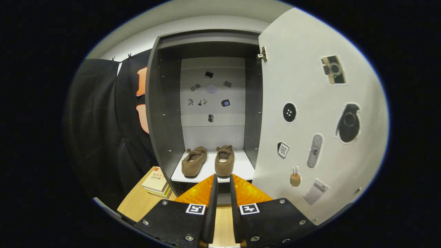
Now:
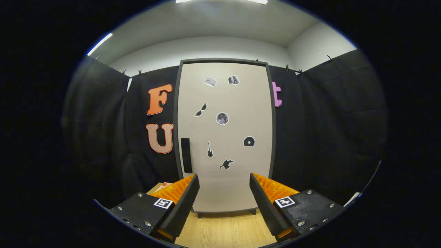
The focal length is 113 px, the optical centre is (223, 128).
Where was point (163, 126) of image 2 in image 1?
hidden
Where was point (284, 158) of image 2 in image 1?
hidden
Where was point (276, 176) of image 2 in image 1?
hidden
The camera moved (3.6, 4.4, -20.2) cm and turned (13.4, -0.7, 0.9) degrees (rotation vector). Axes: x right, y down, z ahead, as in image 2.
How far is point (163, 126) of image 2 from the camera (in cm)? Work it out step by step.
Same point in image 1: hidden, so can't triangulate
Estimated depth ~ 96.3 cm
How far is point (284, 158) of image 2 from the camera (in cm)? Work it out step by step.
Same point in image 1: hidden, so can't triangulate
Estimated depth ~ 103.2 cm
